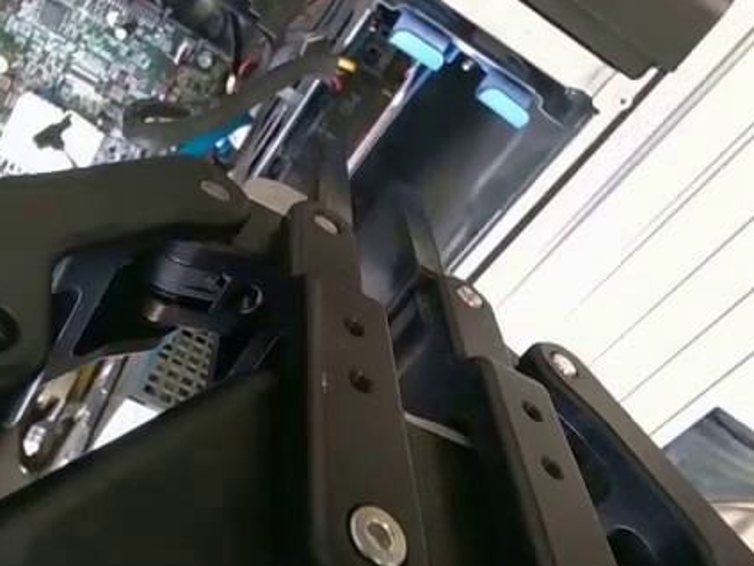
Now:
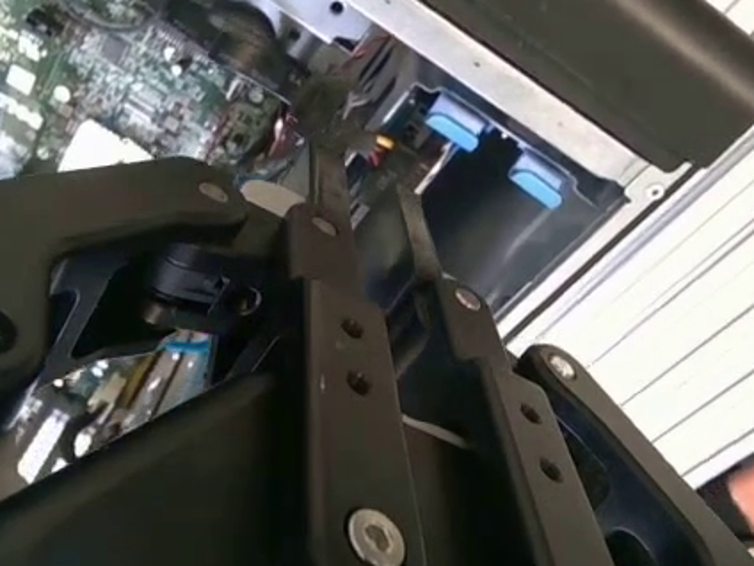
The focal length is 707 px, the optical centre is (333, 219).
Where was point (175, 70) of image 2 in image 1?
[119, 34]
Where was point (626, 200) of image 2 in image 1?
[594, 111]
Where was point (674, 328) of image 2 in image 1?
[631, 287]
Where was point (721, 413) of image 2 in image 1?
[679, 372]
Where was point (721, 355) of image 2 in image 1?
[676, 312]
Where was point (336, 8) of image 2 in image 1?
out of view
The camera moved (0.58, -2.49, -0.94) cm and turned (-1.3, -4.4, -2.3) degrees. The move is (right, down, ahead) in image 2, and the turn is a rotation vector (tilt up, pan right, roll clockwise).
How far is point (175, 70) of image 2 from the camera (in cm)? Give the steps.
Match in image 1: (119, 34)
Lens distortion: small
Without the rotation = (119, 34) rotated by (1.3, 4.4, 2.3) degrees = (184, 13)
Parallax in y = 13 - 70 = -57 px
Pixels from centre = 13 - 219 = -206 px
Depth = (focal length × move down - pixels from centre × move ahead) / parallax = (707 × (-2.49) - (-206) × (-0.94)) / (-57) = (-1760.43 - 193.64) / (-57) = -1954.07 / (-57) = 34.3 cm
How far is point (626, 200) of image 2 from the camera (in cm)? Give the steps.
Match in image 1: (594, 111)
Lens distortion: small
Without the rotation = (594, 111) rotated by (1.3, 4.4, 2.3) degrees = (663, 103)
Parallax in y = 103 - 200 = -97 px
Pixels from centre = 103 - 219 = -116 px
Depth = (focal length × move down - pixels from centre × move ahead) / parallax = (707 × (-2.49) - (-116) × (-0.94)) / (-97) = (-1760.43 - 109.04) / (-97) = -1869.47 / (-97) = 19.3 cm
